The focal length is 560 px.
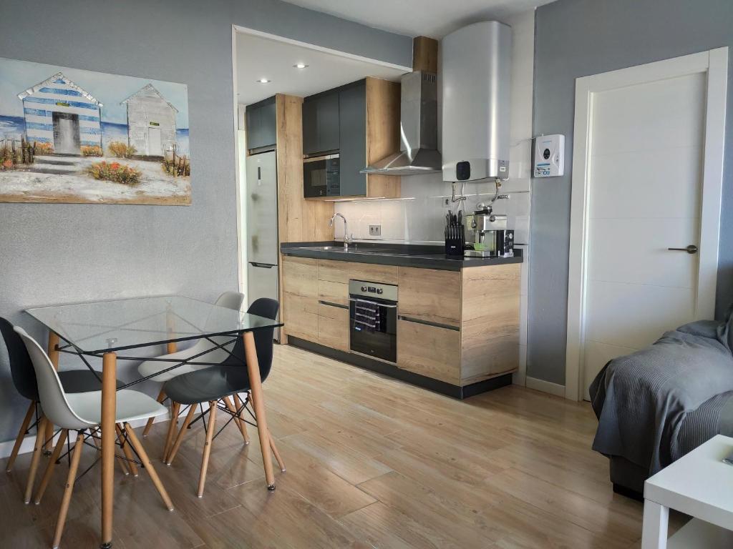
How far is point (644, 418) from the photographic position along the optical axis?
2225 mm

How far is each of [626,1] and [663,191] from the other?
1.14 m

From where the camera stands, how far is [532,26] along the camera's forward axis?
375 cm

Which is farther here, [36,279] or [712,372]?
[36,279]

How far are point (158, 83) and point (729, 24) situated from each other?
3.06 m

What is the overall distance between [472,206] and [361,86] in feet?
4.62

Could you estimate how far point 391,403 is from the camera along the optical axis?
3.61 meters

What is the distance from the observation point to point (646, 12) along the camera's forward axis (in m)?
3.17

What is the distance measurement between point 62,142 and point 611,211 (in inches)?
124

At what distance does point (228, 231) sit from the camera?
11.6 feet

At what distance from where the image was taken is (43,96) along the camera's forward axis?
2.83 meters

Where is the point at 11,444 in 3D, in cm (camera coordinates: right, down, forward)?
(-181, 87, 285)

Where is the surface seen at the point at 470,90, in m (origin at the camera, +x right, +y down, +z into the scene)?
(0.72, -1.27, 3.83)

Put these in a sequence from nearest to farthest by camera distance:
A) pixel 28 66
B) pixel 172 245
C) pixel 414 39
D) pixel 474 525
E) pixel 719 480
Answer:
pixel 719 480 → pixel 474 525 → pixel 28 66 → pixel 172 245 → pixel 414 39

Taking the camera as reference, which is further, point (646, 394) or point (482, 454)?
point (482, 454)

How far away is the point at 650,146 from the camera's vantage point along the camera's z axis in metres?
3.24

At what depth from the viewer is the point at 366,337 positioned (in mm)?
4336

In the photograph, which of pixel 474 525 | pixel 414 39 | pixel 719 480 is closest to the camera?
pixel 719 480

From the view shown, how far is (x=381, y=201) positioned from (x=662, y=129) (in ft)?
8.13

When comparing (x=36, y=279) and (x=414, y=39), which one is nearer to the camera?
(x=36, y=279)

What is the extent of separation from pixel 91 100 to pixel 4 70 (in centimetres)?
40

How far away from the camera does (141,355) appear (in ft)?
10.7

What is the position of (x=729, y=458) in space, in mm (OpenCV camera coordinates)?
(1152, 586, 1771)
